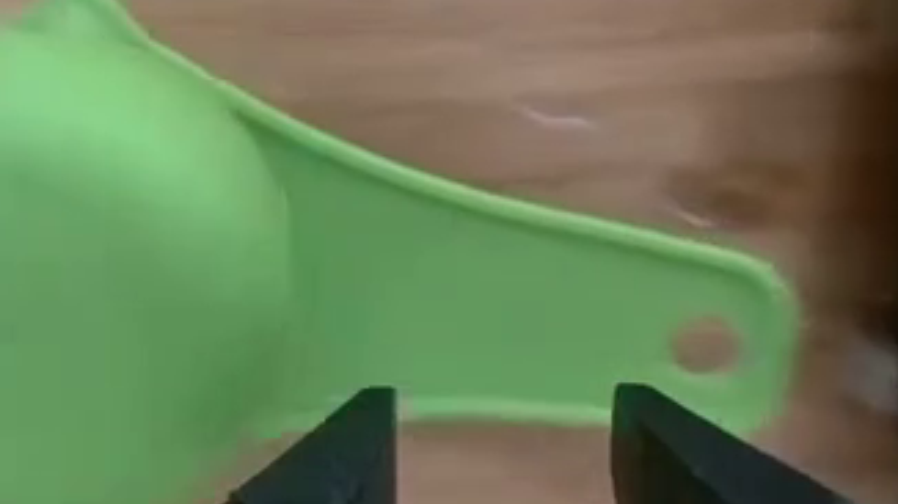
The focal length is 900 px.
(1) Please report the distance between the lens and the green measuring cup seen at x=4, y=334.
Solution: approximately 10.5 cm
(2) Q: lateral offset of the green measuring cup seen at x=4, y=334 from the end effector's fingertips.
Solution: 6.1 cm to the left
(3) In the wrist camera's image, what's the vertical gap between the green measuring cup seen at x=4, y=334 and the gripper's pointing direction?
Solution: 1.2 cm up
